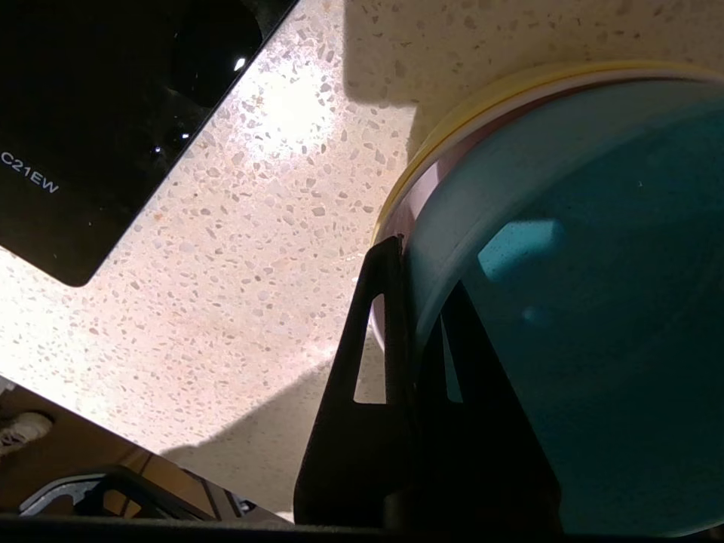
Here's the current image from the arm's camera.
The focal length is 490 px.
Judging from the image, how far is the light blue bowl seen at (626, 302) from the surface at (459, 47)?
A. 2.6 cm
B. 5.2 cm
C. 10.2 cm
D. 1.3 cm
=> C.
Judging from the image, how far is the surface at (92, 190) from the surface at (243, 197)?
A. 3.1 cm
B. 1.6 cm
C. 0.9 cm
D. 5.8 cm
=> D.
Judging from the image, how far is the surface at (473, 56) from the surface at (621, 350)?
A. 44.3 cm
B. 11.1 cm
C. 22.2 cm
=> B.
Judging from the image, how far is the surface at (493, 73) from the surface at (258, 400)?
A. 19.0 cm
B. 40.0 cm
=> A.
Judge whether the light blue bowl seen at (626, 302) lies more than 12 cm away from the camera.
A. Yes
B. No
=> A.
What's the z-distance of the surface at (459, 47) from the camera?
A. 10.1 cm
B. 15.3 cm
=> B.
